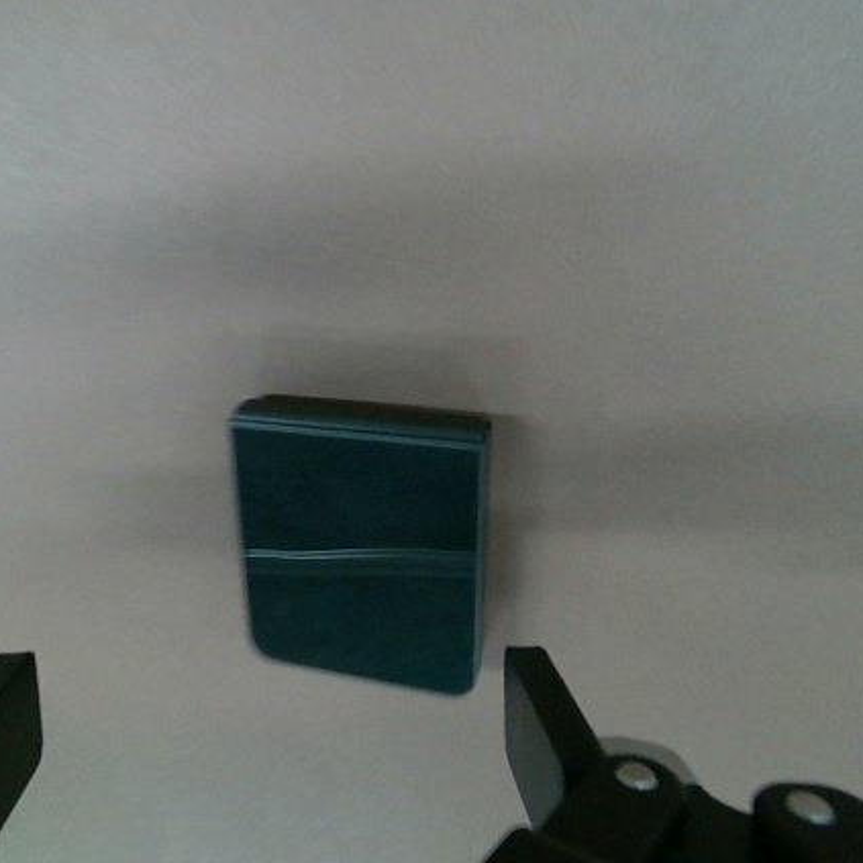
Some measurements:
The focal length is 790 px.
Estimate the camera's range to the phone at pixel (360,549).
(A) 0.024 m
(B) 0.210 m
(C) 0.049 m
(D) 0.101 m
B
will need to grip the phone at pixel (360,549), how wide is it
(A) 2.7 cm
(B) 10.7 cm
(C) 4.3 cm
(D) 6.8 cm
D
